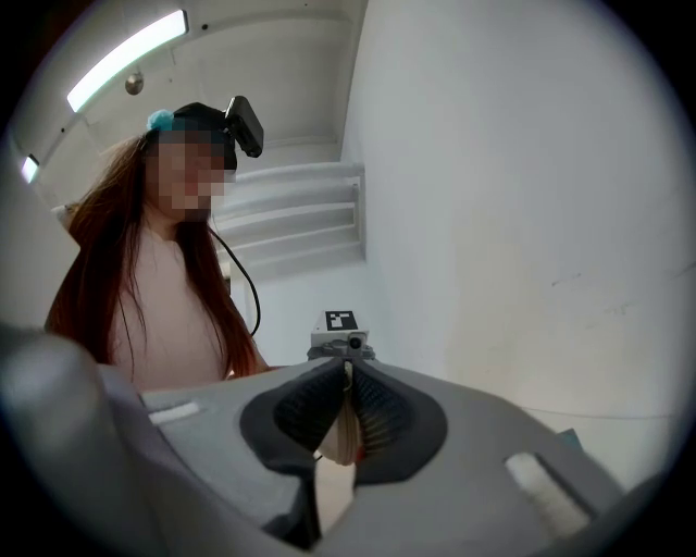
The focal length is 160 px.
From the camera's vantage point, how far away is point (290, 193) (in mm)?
1007

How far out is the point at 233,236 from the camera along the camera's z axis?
1.118 meters

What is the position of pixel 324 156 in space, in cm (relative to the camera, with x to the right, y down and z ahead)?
(-27.5, -136.0, 160.0)

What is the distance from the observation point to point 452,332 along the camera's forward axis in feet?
1.692

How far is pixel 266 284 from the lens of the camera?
45.02 inches

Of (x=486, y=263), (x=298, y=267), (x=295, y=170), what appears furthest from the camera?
(x=298, y=267)

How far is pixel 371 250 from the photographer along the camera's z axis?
113.7cm

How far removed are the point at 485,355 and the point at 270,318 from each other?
1.189 metres

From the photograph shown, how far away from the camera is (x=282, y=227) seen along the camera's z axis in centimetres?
125.0

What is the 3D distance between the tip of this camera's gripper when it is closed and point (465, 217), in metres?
0.491

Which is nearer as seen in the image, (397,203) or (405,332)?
(397,203)

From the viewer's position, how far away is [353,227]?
1.422 metres

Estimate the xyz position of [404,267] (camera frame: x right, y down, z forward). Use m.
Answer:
(0.267, -0.047, 0.774)

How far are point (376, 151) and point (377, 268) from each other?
2.290 ft

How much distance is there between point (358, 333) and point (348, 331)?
0.016m

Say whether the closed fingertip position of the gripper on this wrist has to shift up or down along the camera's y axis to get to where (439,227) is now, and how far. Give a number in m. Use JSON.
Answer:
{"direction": "up", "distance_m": 0.216}

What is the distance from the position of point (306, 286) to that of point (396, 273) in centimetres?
66.6

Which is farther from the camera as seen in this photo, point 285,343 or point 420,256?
point 285,343

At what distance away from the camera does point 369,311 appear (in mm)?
1189

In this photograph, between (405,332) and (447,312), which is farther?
(405,332)

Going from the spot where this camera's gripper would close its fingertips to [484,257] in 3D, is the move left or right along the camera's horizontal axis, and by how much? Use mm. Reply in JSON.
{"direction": "right", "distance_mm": 365}

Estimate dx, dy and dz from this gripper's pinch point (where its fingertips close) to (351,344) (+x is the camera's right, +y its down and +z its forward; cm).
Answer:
(1.1, 5.1, 13.6)

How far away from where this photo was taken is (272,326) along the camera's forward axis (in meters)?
1.059

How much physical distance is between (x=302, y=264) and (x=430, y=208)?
97.6 centimetres

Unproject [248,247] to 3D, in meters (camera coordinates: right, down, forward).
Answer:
(-0.810, -0.236, 1.196)

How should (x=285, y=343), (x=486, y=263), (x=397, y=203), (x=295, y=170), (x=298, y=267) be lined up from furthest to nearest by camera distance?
(x=298, y=267) > (x=285, y=343) > (x=295, y=170) > (x=397, y=203) > (x=486, y=263)

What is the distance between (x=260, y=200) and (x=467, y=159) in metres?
1.116
